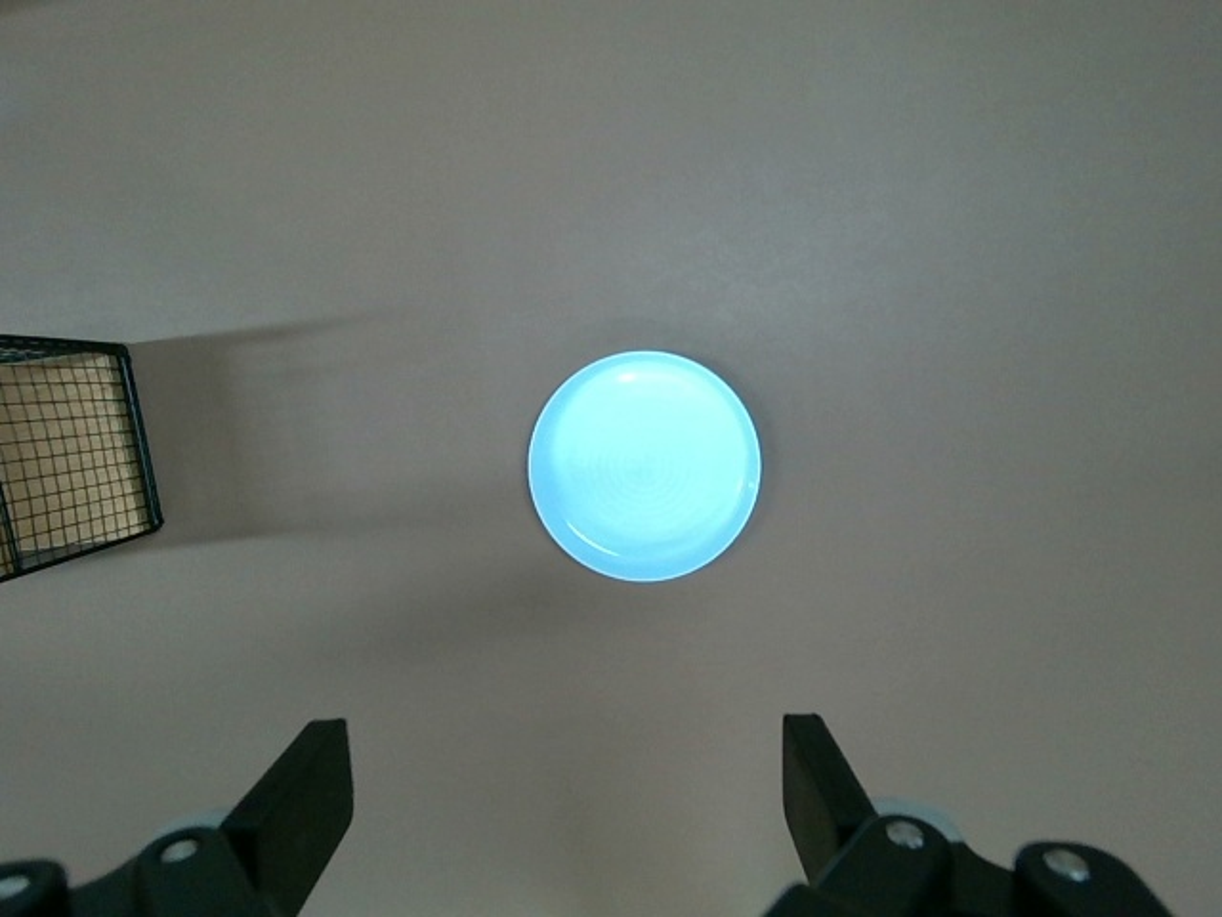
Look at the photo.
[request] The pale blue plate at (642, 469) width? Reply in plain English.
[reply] 7.2 in or so.
